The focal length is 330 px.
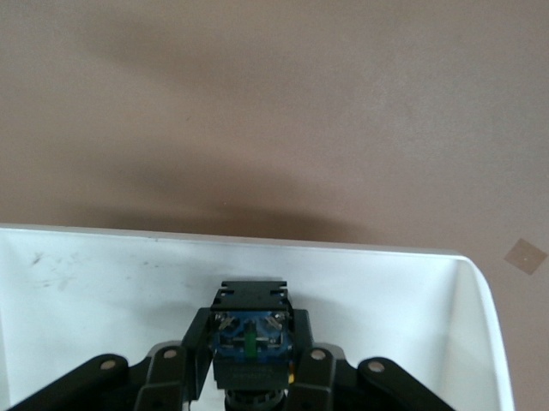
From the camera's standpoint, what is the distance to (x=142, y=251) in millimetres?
160

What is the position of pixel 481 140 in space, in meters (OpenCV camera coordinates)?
(0.176, -0.057, 0.283)

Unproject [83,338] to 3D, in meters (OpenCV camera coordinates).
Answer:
(-0.101, 0.069, 0.172)

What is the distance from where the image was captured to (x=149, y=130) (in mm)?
310

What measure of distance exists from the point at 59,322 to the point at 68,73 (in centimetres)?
24.4

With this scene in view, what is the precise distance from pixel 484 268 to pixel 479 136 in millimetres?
120

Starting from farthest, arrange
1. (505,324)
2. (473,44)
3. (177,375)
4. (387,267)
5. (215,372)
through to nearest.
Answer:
(505,324) > (473,44) > (387,267) > (215,372) > (177,375)

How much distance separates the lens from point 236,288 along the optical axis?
5.88 inches

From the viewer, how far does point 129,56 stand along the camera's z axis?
0.299 meters

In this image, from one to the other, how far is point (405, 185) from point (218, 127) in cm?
17.7

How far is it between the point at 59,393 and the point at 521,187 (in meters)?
0.344

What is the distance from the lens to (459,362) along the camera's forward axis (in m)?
0.153

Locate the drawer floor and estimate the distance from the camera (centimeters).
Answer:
[102,273], 16.4 centimeters

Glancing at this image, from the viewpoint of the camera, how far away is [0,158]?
1.080 ft

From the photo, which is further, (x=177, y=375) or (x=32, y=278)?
(x=32, y=278)

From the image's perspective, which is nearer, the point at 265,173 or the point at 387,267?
the point at 387,267

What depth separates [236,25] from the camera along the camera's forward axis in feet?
0.936

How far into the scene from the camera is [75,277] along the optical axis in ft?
0.543
